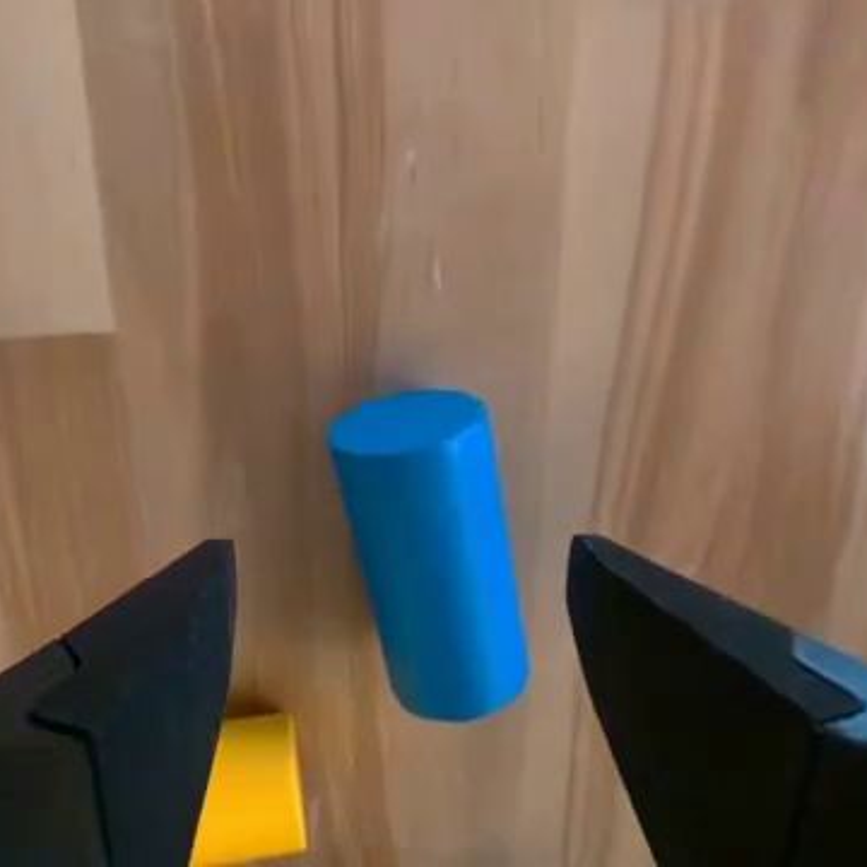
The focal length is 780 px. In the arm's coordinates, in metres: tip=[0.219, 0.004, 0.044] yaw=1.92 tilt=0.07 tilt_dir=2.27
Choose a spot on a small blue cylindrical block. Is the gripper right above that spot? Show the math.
Small blue cylindrical block: pixel (429, 555)
Where the gripper would land: (385, 481)
Error right in the picture ≈ 0.008 m
Error up in the picture ≈ -0.015 m
Picture right, in the arm's axes = (cos(yaw), sin(yaw)) = (cos(1.92), sin(1.92)) = (-0.342, 0.940)
Picture up, in the arm's axes = (-sin(yaw), cos(yaw)) = (-0.940, -0.342)
Move = error right × picture right + error up × picture up = 0.008 × (-0.342, 0.940) + (-0.015) × (-0.940, -0.342) = (0.011, 0.013) m
Target = tip + move = (0.219, 0.004) + (0.011, 0.013) = (0.230, 0.017) m
Length of the move = √(0.011² + 0.013²) = 0.017 m
Lined up (within 0.02 m)? 0.017 < 0.02, so yes
